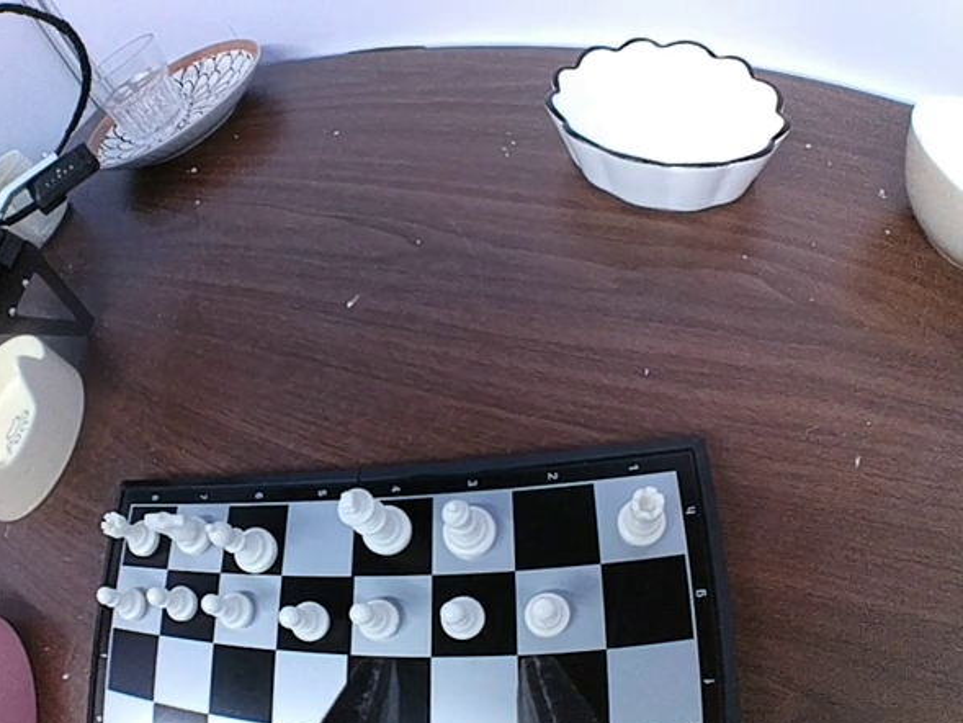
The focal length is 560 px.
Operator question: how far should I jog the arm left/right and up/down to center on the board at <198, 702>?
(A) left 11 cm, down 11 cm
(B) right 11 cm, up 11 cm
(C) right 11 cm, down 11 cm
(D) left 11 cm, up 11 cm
A
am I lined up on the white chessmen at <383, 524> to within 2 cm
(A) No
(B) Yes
A
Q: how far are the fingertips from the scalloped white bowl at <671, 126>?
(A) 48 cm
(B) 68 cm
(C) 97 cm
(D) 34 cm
D
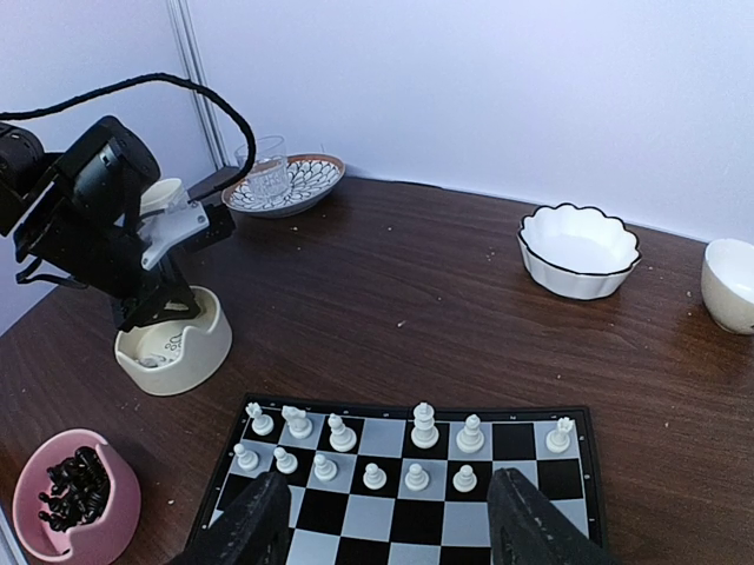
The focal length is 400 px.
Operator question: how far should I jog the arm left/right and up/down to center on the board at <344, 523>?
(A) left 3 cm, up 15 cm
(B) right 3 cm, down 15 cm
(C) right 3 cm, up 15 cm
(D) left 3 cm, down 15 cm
D
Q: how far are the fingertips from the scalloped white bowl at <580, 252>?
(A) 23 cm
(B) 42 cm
B
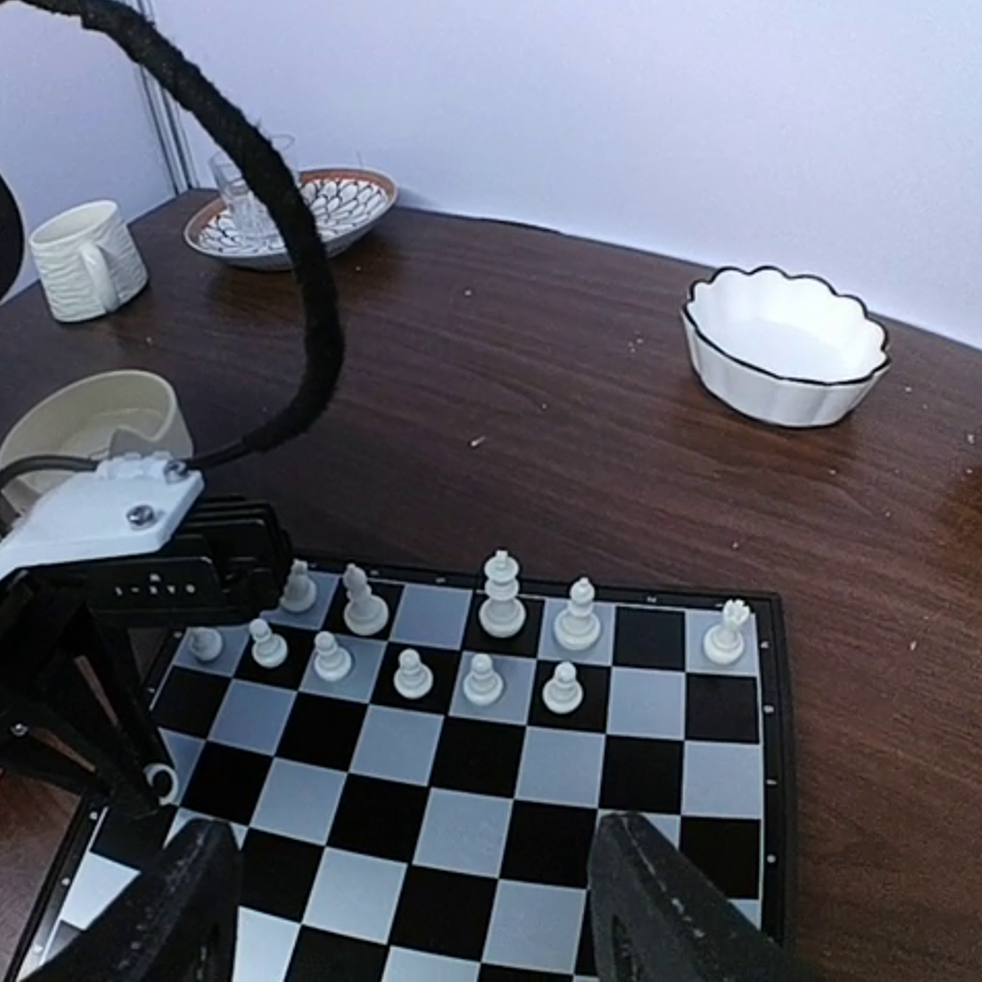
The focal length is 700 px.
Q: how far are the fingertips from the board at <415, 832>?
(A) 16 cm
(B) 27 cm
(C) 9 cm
A
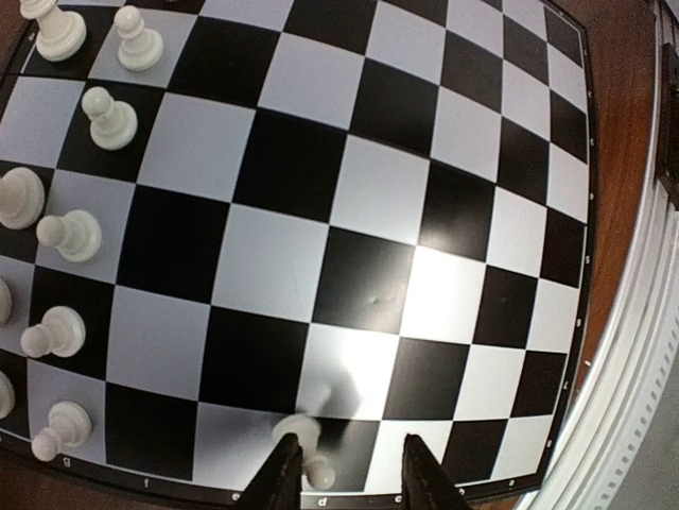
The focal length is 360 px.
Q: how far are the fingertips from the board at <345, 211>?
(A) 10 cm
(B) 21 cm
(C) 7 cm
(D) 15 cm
C
